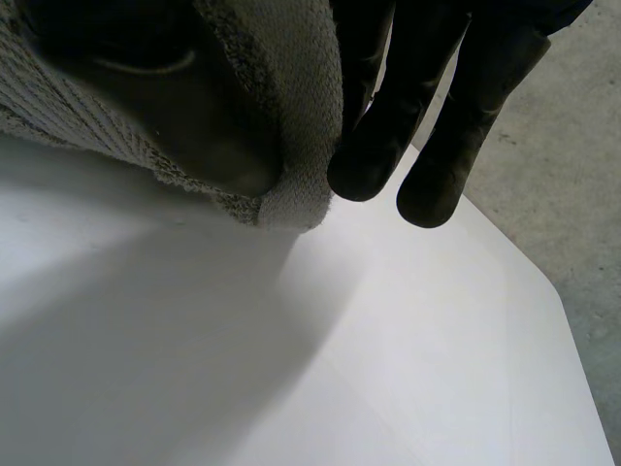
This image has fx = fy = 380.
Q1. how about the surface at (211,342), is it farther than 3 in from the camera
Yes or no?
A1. Yes

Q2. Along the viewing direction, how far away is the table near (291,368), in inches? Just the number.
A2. 6.6

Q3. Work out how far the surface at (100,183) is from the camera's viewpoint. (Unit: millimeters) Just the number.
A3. 166

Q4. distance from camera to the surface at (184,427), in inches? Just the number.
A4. 4.9

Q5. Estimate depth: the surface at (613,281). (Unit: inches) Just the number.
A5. 23.6

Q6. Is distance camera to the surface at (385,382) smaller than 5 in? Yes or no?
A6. No

